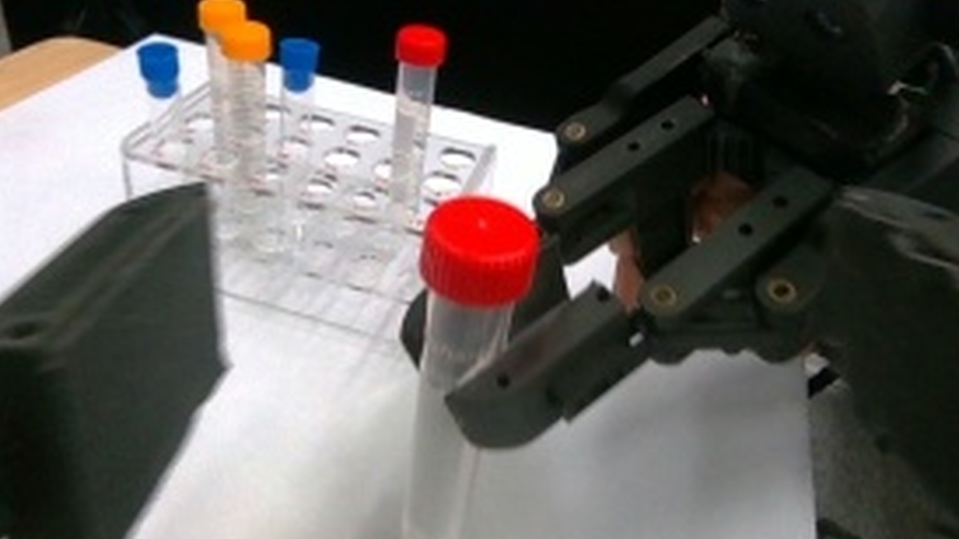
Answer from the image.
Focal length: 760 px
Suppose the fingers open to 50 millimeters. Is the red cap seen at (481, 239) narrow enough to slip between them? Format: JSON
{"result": true}
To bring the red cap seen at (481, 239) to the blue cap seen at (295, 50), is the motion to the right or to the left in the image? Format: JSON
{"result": "left"}
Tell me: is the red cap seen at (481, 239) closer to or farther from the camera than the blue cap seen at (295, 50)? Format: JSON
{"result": "closer"}
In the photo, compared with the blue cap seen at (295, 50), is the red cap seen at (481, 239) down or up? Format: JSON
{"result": "down"}
